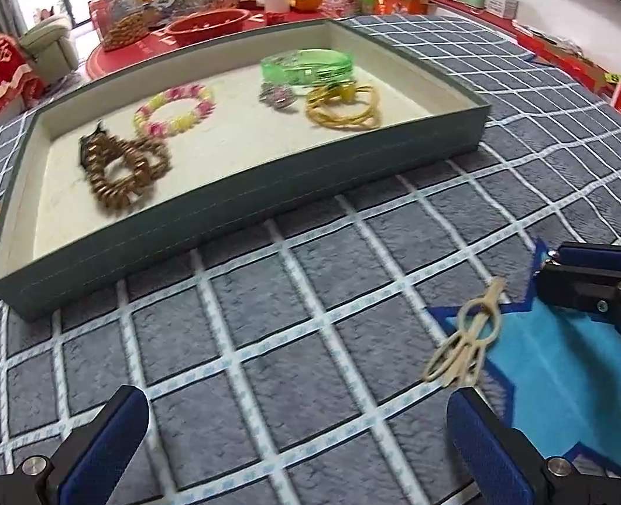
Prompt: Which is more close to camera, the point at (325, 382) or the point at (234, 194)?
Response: point at (325, 382)

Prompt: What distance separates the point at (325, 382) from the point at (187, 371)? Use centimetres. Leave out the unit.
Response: 5.3

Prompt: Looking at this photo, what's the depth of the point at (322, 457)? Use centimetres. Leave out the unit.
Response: 10.7

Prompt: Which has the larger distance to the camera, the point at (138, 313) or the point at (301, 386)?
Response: point at (138, 313)

